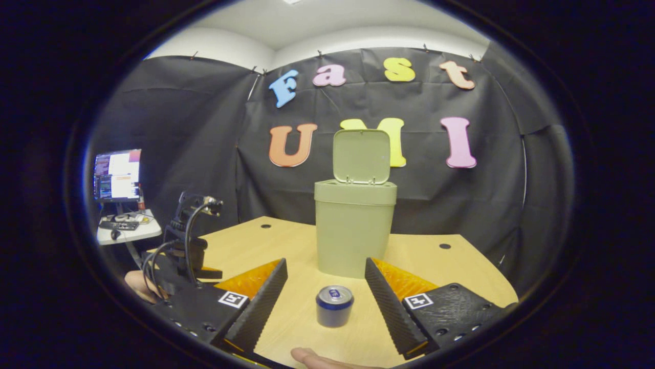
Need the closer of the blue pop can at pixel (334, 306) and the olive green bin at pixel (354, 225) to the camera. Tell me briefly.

Going with the blue pop can.

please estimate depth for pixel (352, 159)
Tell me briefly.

21.1 inches, roughly.

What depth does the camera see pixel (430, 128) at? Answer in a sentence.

Its depth is about 26.4 inches.

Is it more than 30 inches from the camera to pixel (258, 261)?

No

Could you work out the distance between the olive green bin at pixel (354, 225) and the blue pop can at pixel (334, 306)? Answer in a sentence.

They're about 8.6 inches apart.

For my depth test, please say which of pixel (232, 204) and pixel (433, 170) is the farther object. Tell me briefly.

Pixel (232, 204), I'd say.

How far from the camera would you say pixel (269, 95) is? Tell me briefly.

38.9 inches, roughly.

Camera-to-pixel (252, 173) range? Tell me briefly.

39.6 inches, roughly.

